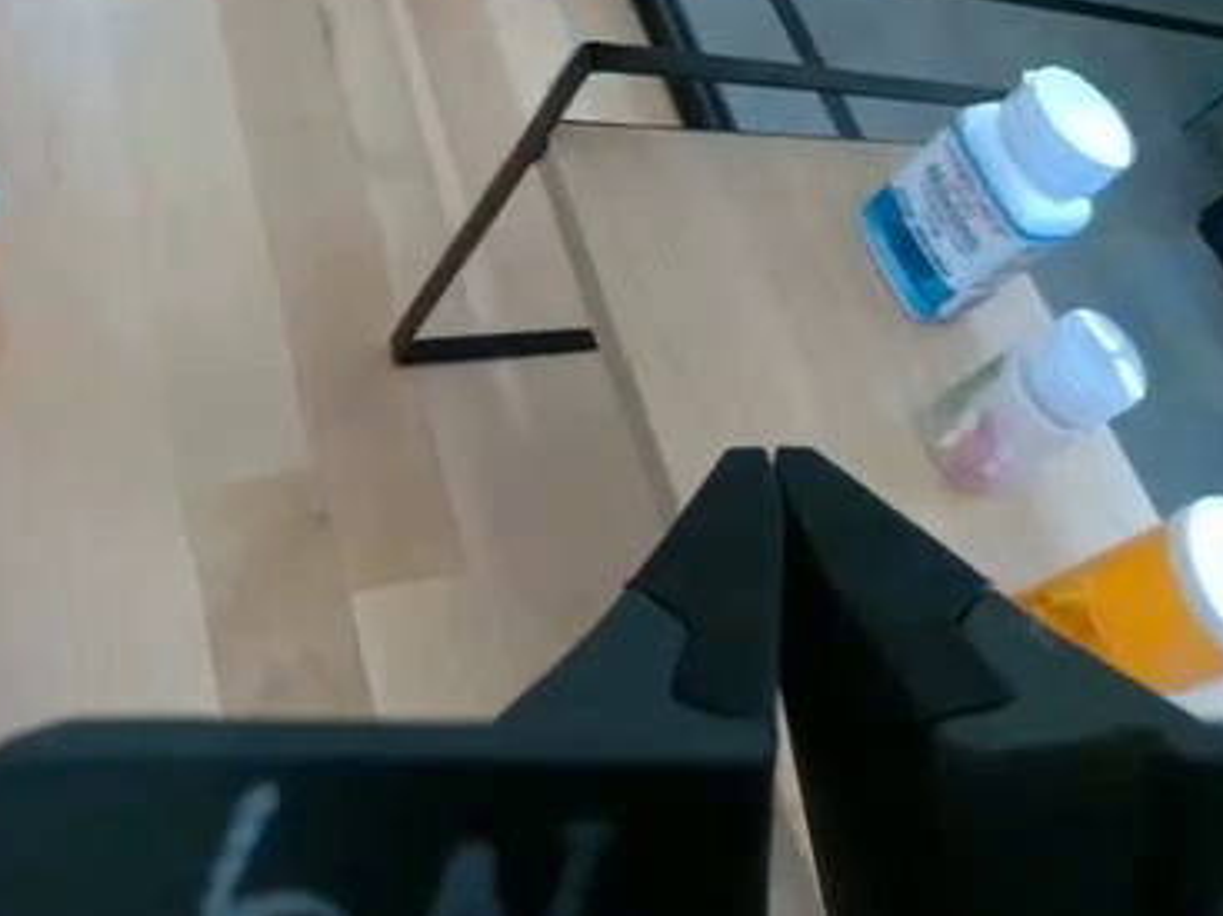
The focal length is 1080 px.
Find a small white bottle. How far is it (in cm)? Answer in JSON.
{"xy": [1064, 384], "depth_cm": 30.5}
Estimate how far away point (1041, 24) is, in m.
3.007
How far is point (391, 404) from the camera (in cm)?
42.9
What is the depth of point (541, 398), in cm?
46.6
